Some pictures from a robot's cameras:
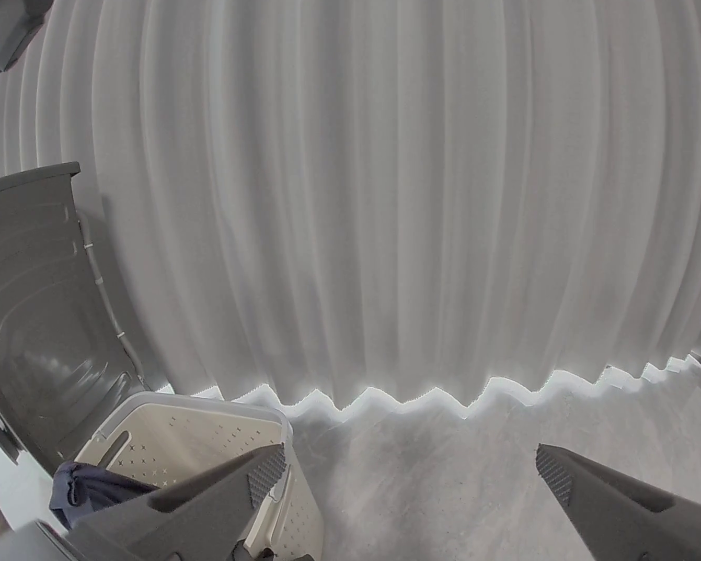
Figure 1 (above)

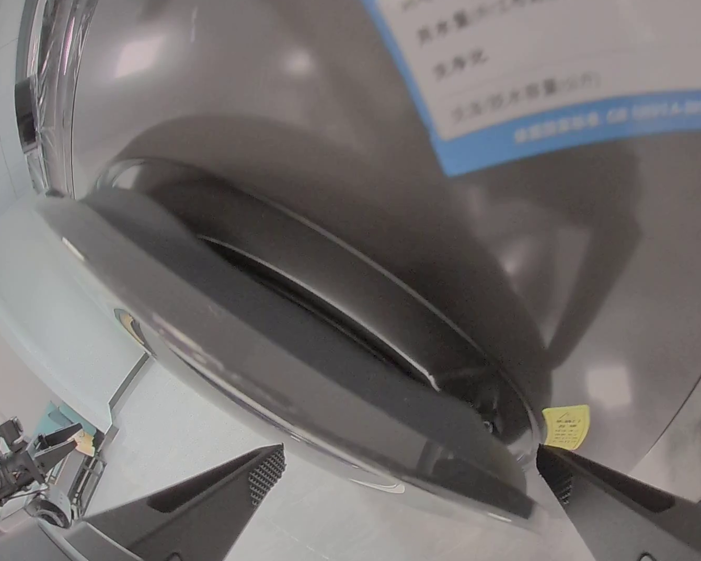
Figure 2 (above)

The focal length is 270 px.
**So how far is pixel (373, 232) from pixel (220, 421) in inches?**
51.4

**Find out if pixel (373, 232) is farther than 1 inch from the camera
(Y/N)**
Y

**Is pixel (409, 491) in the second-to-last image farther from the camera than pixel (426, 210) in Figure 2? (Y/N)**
Y

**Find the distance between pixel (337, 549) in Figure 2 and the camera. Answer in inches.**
17.9

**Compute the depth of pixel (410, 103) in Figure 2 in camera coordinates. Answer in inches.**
1.7

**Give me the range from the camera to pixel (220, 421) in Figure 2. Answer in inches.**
42.0

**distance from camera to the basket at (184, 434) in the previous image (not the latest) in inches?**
18.4

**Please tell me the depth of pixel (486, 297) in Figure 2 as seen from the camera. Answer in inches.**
2.6

